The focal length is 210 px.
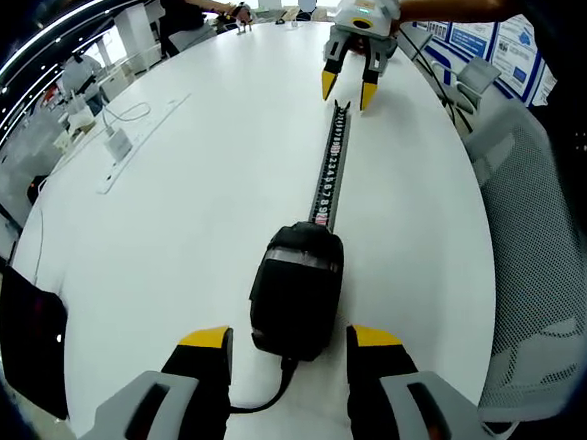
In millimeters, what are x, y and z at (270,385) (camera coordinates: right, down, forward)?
(-20, 137, 135)

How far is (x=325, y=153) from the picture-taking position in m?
0.251

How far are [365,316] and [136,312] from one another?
0.777ft

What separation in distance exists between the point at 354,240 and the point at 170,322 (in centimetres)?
20.2

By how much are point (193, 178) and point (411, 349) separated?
0.315 meters

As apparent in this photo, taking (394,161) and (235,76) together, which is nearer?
(394,161)

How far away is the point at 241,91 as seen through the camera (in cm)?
37.6

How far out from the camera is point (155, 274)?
0.190 meters

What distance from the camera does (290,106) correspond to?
32.7 centimetres

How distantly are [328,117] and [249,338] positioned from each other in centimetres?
31.7

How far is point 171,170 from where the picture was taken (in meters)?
0.265

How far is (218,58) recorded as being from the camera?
1.876 ft

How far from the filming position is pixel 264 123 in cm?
30.3

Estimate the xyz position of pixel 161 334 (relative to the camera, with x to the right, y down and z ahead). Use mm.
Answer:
(-133, 112, 158)

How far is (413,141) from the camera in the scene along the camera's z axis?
27.7 centimetres

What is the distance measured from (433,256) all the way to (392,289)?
6.4 cm

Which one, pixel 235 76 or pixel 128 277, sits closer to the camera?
pixel 128 277

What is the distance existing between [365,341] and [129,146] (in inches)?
18.21

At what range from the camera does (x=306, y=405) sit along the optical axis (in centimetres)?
12.7

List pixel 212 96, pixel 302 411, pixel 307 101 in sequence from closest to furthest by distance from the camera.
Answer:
pixel 302 411 → pixel 307 101 → pixel 212 96

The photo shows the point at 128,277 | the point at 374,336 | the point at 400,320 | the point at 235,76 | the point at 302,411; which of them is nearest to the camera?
the point at 374,336

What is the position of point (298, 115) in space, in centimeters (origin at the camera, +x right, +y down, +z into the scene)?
(0.8, -16.8, 31.1)

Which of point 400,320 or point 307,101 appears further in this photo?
point 307,101
